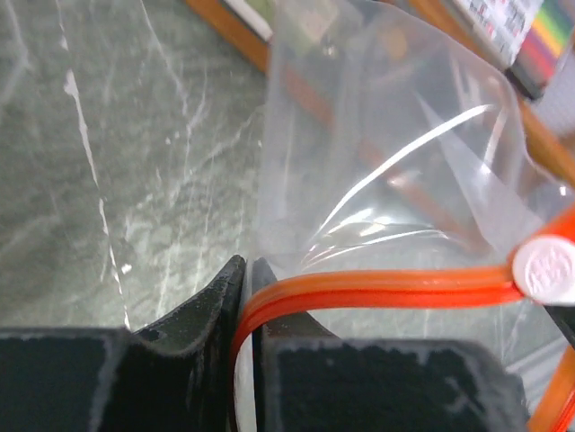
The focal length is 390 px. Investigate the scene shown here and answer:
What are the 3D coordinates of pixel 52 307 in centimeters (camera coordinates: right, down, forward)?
(-19.3, 7.5, 30.4)

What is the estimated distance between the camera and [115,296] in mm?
326

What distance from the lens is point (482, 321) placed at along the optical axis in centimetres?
53.1

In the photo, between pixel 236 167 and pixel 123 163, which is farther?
pixel 236 167

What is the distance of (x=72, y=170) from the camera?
0.318m

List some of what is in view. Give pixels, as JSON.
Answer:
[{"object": "zipper", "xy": [387, 286]}]

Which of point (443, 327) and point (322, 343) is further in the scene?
point (443, 327)

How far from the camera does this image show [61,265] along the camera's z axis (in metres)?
0.309

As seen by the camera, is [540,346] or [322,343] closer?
[322,343]

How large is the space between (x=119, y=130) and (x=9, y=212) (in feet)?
0.369

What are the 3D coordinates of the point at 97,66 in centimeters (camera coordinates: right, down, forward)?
(-16.9, -13.3, 33.3)

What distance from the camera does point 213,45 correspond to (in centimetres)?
38.4

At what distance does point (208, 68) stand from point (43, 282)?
0.246 m

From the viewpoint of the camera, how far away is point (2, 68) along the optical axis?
299 millimetres

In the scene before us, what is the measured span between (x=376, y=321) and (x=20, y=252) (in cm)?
36.4

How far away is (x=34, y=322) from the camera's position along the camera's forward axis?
0.974 ft

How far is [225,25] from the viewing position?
0.370 metres

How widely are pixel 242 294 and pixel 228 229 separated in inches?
10.71
